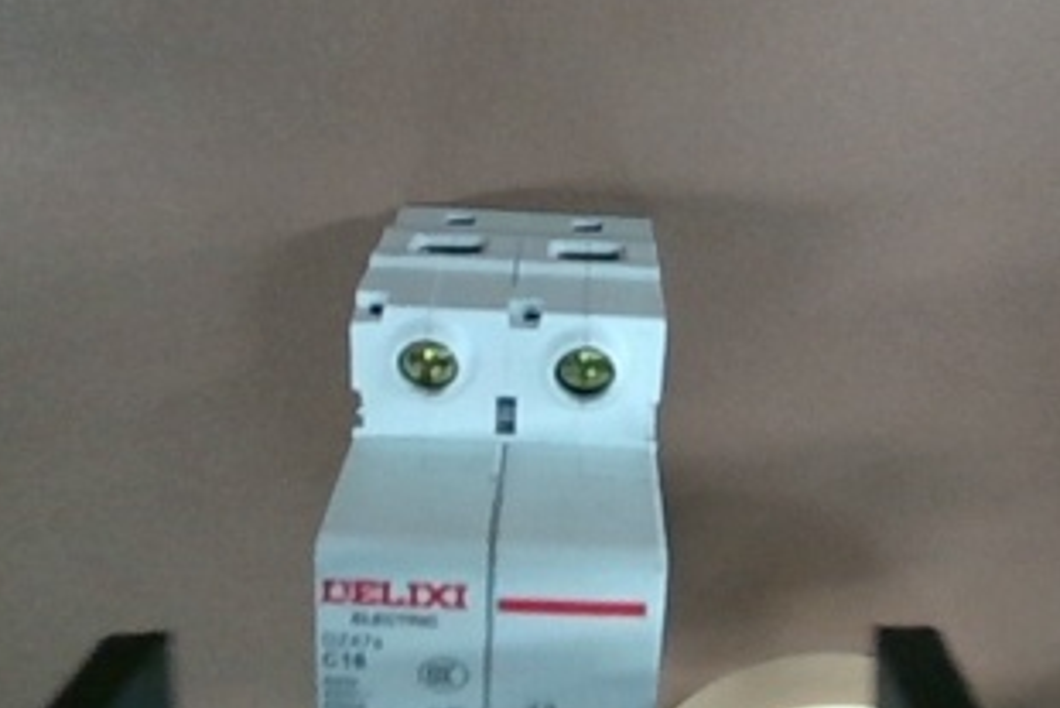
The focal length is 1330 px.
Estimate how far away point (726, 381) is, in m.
0.20
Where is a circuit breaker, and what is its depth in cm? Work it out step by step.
Pixel: (504, 538)
Opposite edges: (316, 578), (665, 578)
Size in the image = 665 − 316 = 349 px
Real size ≈ 3.5 cm
Distance = focal length × real size / size in the image = 1330 × 3.5 / 349 = 13.3 cm
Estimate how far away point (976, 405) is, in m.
0.20
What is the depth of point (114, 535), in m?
0.20
